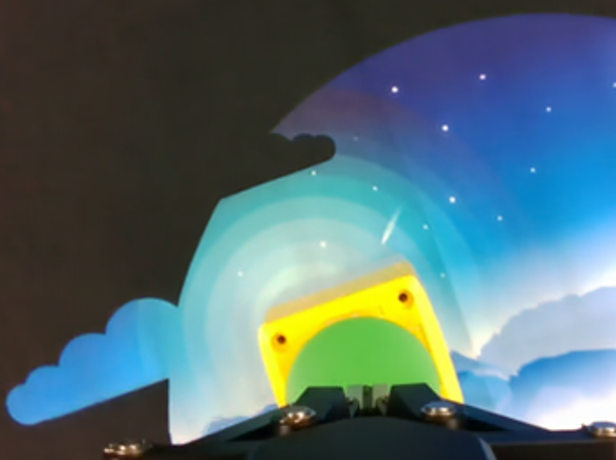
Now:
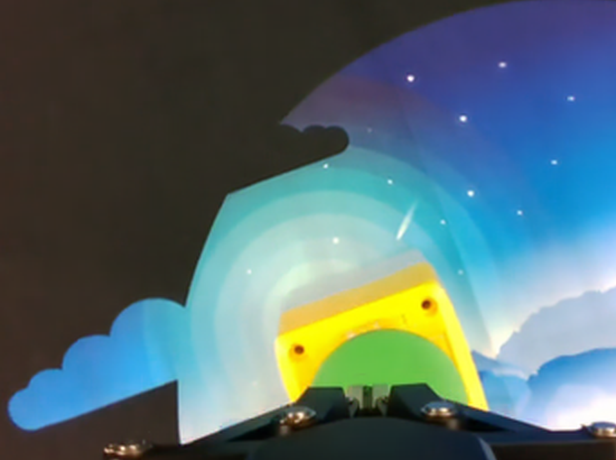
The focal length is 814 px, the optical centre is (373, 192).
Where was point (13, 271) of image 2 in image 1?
[15, 271]
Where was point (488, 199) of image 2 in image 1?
[469, 205]
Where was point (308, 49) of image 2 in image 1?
[296, 61]
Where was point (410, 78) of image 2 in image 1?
[395, 90]
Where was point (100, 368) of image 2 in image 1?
[96, 366]
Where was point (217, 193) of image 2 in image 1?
[210, 199]
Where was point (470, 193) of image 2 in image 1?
[452, 200]
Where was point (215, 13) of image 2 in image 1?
[209, 27]
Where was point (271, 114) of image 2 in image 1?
[262, 124]
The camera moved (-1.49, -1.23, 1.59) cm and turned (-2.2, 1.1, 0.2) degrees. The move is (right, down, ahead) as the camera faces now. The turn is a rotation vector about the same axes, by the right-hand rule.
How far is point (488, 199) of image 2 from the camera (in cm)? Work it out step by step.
In image 1: (469, 205)
Lens distortion: small
Without the rotation = (469, 205) rotated by (2.2, -1.1, -0.2) degrees = (453, 173)
Parallax in x = 453 - 488 = -35 px
Pixels from centre = 453 - 373 = 80 px
Depth = (focal length * move right - pixels from centre * move ahead) / parallax = (814 * (-1.49) - 80 * 1.59) / (-35) = (-1212.86 - 127.2) / (-35) = -1340.06 / (-35) = 38.3 cm
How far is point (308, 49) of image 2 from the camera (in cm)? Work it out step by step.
In image 1: (296, 61)
Lens distortion: small
Without the rotation = (296, 61) rotated by (2.2, -1.1, -0.2) degrees = (279, 29)
Parallax in x = 279 - 308 = -29 px
Pixels from centre = 279 - 373 = -94 px
Depth = (focal length * move right - pixels from centre * move ahead) / parallax = (814 * (-1.49) - (-94) * 1.59) / (-29) = (-1212.86 - (-149.46)) / (-29) = -1063.4 / (-29) = 36.7 cm
